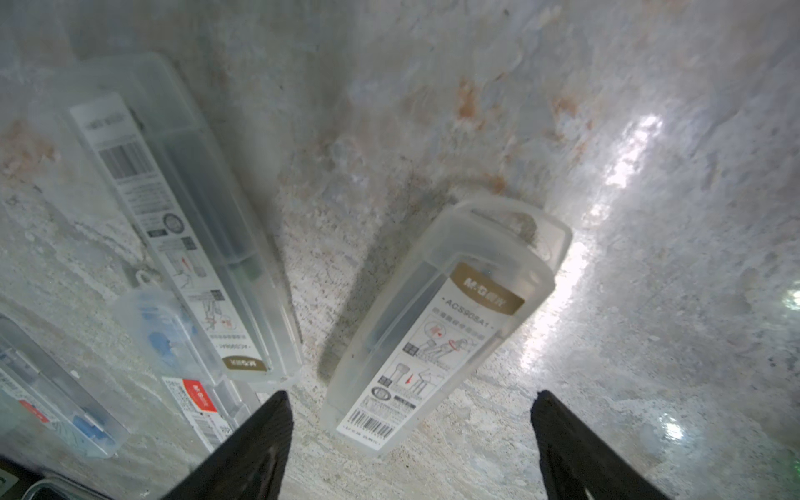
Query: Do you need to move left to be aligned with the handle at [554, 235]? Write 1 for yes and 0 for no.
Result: 0
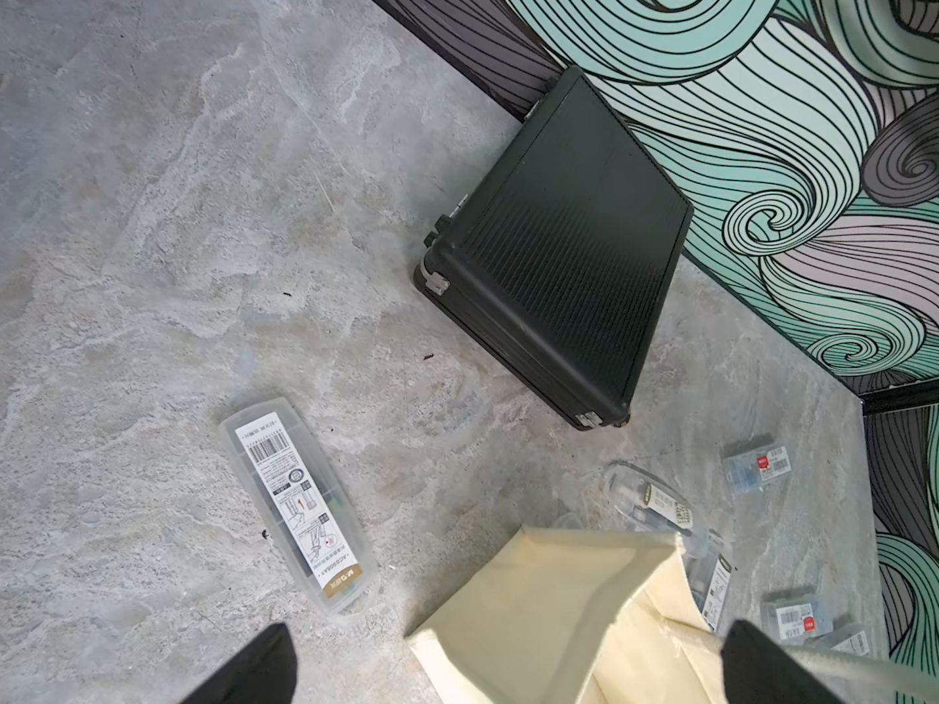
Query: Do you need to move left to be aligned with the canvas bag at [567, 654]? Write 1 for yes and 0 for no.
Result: 0
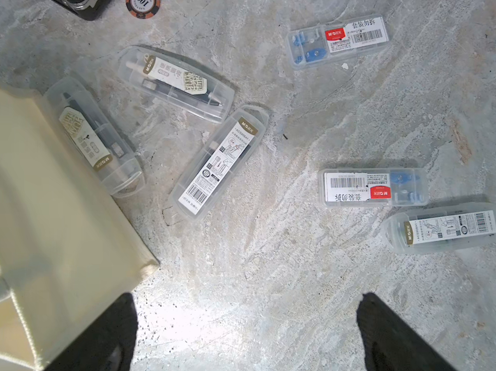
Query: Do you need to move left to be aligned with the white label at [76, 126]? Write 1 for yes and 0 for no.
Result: 1
